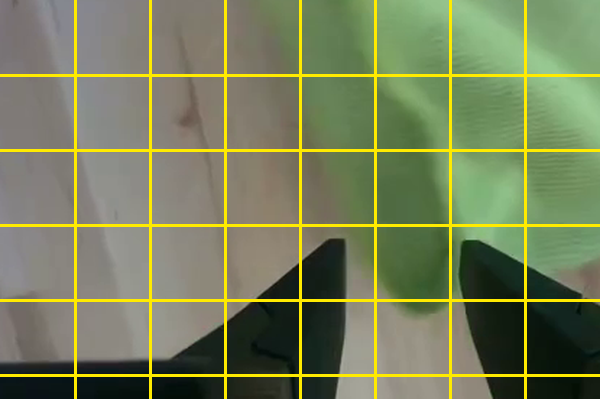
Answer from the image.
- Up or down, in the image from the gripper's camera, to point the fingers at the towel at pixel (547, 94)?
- Up.
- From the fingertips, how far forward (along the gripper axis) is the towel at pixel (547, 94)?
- ~4.8 centimetres.
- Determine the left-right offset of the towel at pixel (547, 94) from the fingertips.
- 4.3 centimetres right.
